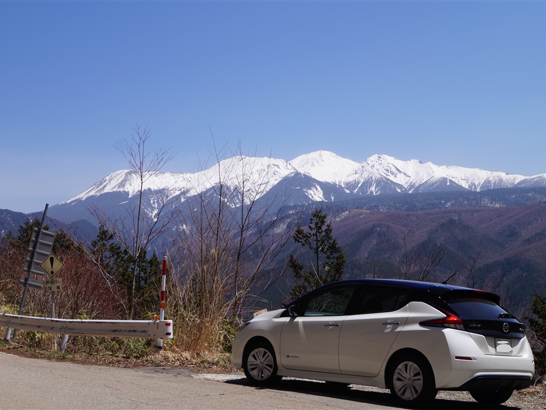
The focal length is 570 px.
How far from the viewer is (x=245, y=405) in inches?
263

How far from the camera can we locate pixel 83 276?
19.5 m

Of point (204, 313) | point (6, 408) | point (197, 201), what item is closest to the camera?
point (6, 408)

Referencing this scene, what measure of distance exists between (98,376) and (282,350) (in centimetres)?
317

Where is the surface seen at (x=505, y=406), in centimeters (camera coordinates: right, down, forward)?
(289, 251, 707)

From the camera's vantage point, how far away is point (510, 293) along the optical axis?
2848cm

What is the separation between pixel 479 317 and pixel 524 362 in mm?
788

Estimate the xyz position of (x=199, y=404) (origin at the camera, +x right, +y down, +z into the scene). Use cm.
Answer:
(-87, 235, 671)

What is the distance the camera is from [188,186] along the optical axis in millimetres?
19552

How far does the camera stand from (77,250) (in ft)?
62.1

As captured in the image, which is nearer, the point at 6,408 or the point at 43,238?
the point at 6,408

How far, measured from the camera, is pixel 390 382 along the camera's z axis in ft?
22.4

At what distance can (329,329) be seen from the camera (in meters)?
7.64

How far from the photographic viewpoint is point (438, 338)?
6466mm

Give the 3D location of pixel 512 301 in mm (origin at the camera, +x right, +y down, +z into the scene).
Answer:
(9721, 3922, 23086)

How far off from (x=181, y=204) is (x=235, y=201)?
1.79m

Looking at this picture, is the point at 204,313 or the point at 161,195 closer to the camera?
the point at 204,313

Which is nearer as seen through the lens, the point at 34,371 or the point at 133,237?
the point at 34,371

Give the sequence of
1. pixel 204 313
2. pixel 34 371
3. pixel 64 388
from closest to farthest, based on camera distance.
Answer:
1. pixel 64 388
2. pixel 34 371
3. pixel 204 313

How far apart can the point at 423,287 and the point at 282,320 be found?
7.33 ft

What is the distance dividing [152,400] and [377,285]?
3211 mm

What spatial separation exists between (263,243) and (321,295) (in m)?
7.47

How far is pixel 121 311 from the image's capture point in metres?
17.0
